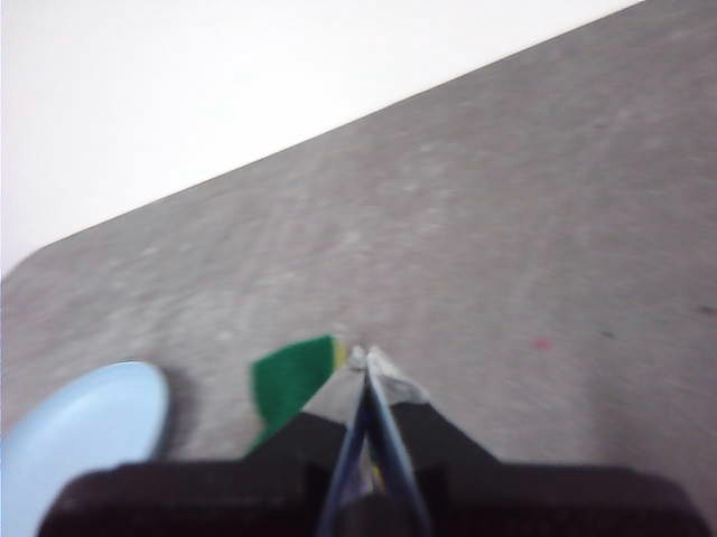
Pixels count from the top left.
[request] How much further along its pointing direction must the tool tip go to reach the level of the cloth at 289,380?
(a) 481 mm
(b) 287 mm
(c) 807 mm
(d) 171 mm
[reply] d
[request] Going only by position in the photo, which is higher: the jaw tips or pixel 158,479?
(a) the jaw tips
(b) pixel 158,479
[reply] a
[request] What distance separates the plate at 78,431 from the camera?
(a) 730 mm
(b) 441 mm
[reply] b
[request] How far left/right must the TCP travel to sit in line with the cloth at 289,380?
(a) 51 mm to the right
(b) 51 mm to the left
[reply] b
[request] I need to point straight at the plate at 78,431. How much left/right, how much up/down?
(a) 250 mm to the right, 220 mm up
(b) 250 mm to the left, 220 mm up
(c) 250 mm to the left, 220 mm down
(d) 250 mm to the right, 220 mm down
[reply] c
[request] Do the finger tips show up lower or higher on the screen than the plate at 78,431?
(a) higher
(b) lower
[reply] a
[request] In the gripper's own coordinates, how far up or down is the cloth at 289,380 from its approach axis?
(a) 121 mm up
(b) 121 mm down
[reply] b
